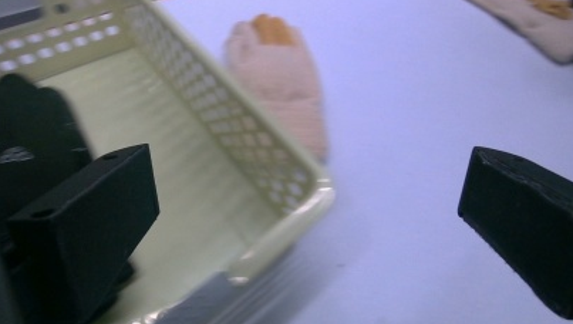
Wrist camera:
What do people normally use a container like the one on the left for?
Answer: Holding and carrying things
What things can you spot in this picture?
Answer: I can see a pale basket with a dark object in it, a pinkish-tan glove-like item, part of another tan item, and two dark gripper fingers on a light surface.
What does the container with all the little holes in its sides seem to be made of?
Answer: It seems to be made of molded plastic.
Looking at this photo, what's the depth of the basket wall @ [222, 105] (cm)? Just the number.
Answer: 21.2
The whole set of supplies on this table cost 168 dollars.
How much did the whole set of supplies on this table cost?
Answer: The whole set cost 168 dollars.
